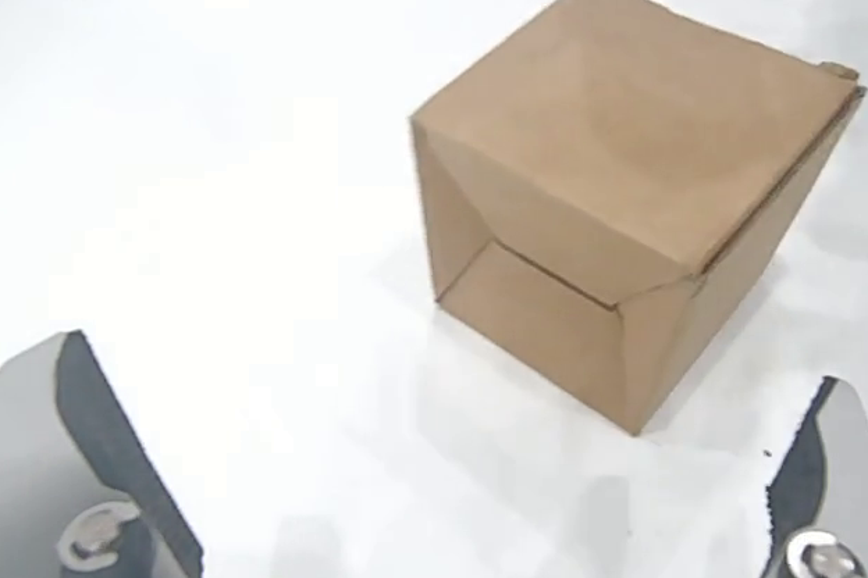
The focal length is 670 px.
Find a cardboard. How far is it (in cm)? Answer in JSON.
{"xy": [618, 171], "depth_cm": 14.9}
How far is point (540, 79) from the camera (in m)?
0.17
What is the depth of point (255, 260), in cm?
24.1
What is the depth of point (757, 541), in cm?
18.2
